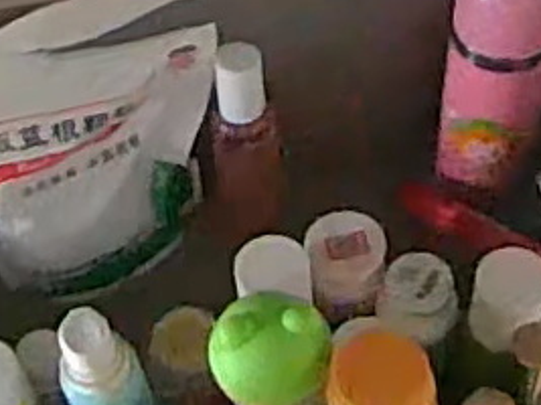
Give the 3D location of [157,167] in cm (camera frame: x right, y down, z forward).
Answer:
(-7.8, -2.4, 77.4)

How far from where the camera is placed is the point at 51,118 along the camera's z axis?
691mm

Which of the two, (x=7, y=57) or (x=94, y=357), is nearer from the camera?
(x=94, y=357)

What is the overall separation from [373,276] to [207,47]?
0.563ft

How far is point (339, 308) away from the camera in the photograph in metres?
0.67

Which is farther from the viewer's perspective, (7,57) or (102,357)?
(7,57)

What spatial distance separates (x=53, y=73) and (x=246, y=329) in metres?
0.21

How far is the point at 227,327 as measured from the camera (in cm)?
58.6

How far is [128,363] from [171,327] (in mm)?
45

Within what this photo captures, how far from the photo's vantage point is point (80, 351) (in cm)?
59.1

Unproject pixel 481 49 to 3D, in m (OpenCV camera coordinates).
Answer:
(0.131, -0.095, 0.710)

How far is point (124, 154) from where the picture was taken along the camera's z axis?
74.9 cm

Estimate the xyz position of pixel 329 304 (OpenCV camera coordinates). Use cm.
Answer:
(3.5, 6.1, 67.1)

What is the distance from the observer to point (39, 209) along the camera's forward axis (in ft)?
2.40

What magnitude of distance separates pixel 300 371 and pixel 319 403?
0.02m

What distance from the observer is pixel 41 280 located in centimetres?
78.8

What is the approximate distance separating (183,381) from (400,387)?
14.4cm

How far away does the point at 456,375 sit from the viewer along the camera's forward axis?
2.334ft

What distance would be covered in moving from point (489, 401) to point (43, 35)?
13.16 inches

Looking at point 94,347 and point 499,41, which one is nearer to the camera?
point 94,347

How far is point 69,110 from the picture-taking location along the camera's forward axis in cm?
69.3
